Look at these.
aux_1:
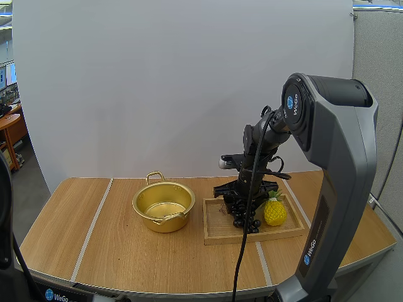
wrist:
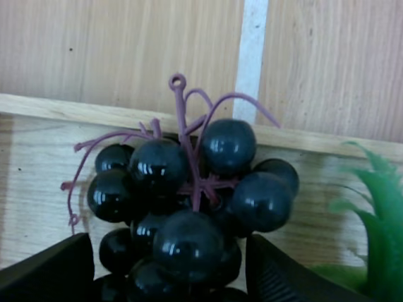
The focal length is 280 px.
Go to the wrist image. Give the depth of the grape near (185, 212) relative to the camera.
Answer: 8.4 cm
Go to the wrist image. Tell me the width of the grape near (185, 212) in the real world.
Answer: 2.1 cm
